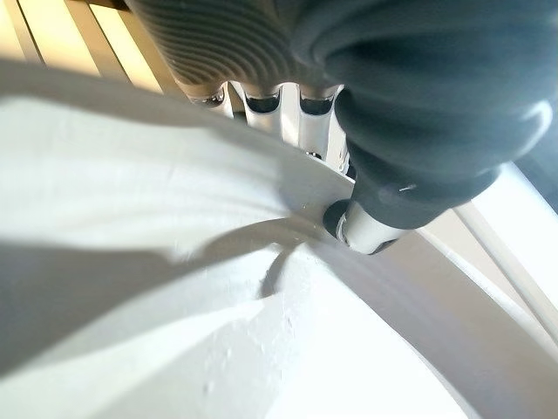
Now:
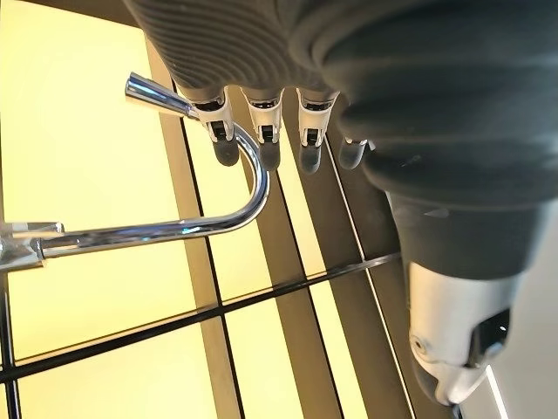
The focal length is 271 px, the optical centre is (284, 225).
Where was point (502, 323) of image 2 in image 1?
on the gripper
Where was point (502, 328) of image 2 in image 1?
on the gripper
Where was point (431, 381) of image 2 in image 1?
on the gripper
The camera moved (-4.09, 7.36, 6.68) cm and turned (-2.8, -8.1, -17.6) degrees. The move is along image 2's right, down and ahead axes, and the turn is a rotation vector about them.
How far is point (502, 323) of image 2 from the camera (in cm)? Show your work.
Match in image 1: it moves with the camera, so can't triangulate
Estimated depth ≈ 7.4 cm
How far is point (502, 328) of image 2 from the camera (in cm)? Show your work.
Match in image 1: it moves with the camera, so can't triangulate
Estimated depth ≈ 7.5 cm
